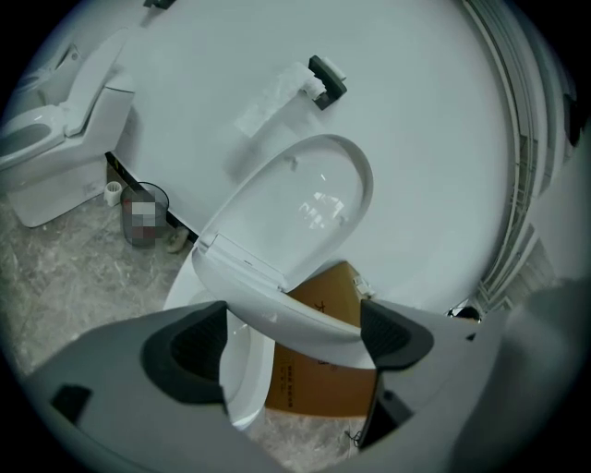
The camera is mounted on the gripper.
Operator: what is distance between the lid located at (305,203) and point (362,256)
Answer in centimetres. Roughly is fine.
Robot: I'd say 62cm.
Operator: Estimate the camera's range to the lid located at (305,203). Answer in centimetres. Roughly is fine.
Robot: Estimated at 42cm.
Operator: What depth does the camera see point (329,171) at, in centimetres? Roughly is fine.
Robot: It's 38cm away.
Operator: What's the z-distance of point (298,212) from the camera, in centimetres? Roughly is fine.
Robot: I'd estimate 44cm.
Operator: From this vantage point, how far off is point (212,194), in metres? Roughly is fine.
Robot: Depth: 0.63m.
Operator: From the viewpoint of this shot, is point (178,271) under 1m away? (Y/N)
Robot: Y.
